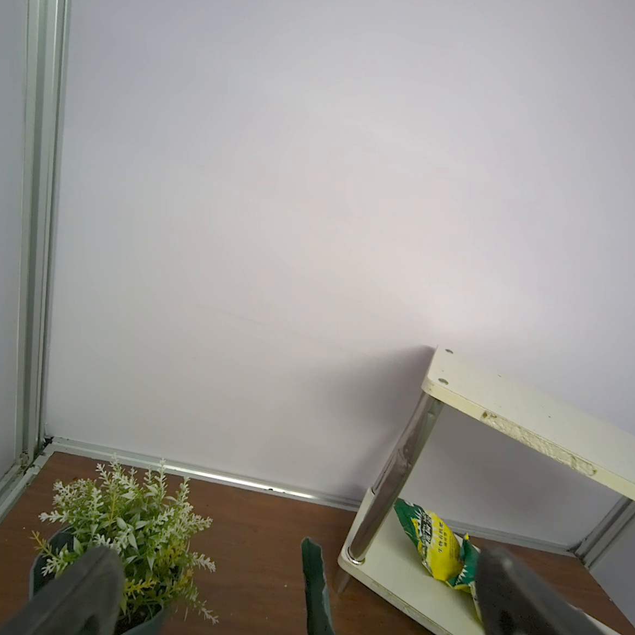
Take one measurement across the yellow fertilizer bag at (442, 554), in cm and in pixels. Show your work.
Actual size ≈ 6.6 cm
Endpoints: (428, 570), (459, 537)
Apparent size = √((459 - 428)² + (570 - 537)²) = 45 px
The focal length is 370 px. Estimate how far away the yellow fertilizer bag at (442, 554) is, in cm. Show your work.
Depth = focal length · actual size / apparent size = 370 · 6.6 / 45 = 54.3 cm
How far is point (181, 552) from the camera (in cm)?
35.3
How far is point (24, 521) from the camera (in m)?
0.493
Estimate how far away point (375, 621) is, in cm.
52.2
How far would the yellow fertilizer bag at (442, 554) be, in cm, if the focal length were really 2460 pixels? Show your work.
Depth = focal length · actual size / apparent size = 2460 · 6.6 / 45 = 360.8 cm
